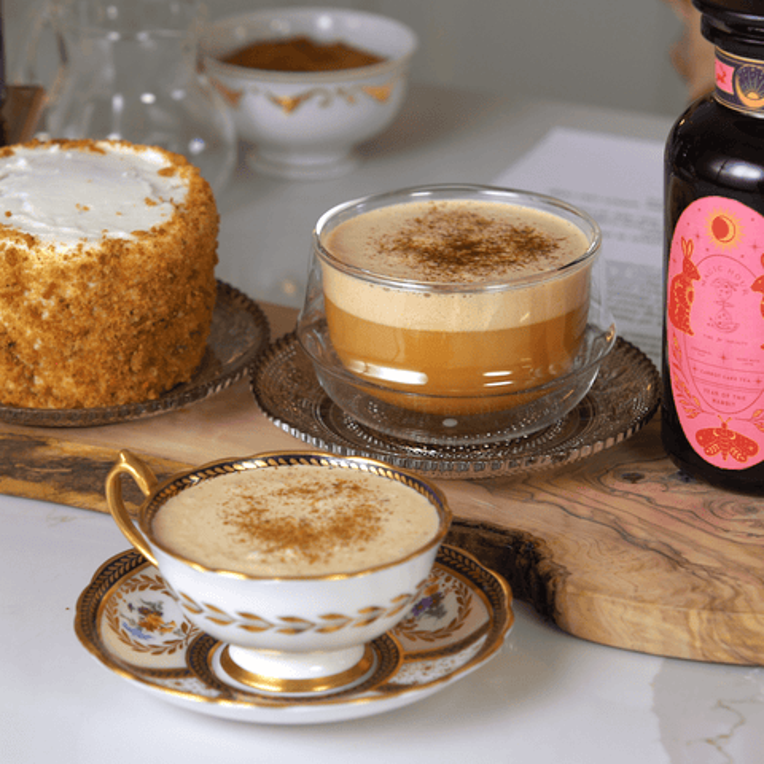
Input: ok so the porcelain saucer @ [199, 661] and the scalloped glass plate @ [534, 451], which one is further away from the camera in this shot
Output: The scalloped glass plate
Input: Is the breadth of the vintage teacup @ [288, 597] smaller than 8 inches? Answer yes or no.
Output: Yes
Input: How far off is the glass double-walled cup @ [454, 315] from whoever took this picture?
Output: About 24.9 inches
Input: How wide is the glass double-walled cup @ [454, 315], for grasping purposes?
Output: About 4.6 inches
